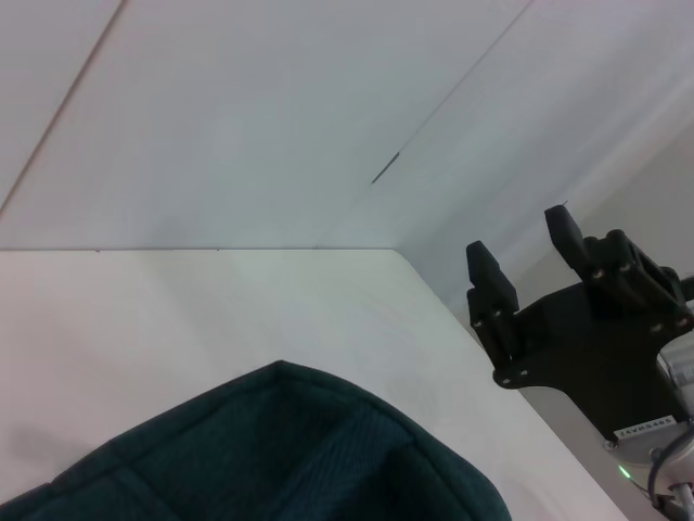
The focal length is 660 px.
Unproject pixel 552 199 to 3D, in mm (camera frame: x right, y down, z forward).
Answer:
(400, -121, 1250)

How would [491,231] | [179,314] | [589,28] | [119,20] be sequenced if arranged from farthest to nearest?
[491,231]
[589,28]
[179,314]
[119,20]

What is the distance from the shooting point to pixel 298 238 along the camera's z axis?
709 millimetres

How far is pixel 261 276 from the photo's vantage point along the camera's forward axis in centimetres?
64.5

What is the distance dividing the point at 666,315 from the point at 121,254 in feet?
1.271

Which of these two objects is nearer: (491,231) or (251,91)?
(251,91)

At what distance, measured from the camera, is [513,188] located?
1044 mm

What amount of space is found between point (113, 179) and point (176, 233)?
4.33 inches

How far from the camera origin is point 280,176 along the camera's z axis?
58.0 centimetres

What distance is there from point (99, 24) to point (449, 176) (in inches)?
21.72

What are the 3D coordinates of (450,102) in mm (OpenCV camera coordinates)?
(111, -162, 667)

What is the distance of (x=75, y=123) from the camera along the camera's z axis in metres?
0.391

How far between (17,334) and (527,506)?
20.33 inches

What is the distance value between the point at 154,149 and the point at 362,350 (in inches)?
12.59

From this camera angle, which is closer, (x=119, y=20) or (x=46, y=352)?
(x=119, y=20)

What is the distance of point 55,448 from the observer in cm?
36.9

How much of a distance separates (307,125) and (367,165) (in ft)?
0.448

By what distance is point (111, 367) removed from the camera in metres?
0.437

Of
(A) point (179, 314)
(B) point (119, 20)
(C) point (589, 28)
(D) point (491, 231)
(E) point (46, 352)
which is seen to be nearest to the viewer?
(B) point (119, 20)

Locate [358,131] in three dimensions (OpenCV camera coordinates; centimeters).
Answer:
(1.7, -11.9, 59.9)

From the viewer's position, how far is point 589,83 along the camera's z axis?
2.838 ft

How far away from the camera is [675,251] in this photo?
155.7 cm
